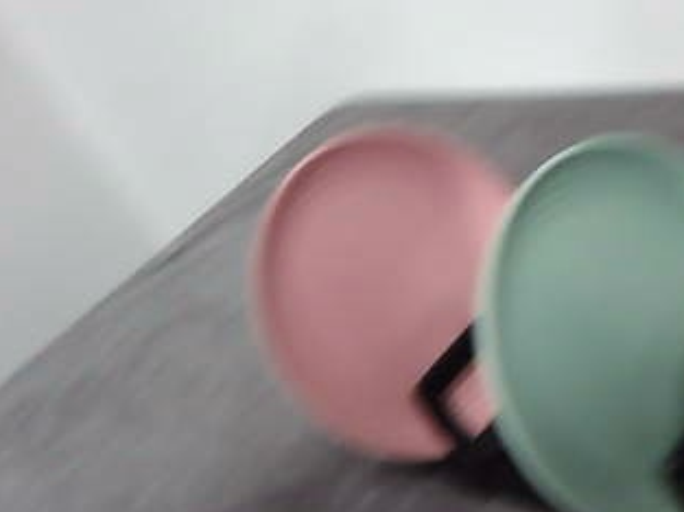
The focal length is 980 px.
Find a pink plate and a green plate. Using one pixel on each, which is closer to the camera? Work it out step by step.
Pink plate: pixel (372, 237), depth ≈ 60.2 cm
Green plate: pixel (610, 292), depth ≈ 48.7 cm
Depths: 48.7 < 60.2
Closer: green plate
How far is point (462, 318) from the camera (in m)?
0.617
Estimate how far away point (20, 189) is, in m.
1.565
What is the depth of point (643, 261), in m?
0.501
